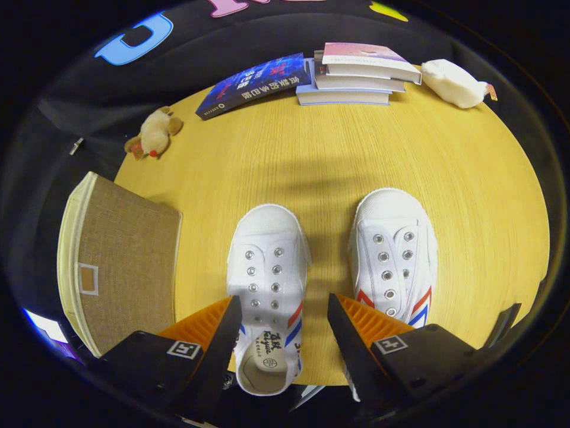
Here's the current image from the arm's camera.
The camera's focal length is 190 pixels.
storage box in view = true
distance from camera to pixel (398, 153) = 8.3 in
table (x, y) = (326, 154)
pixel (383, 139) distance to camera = 8.9 in
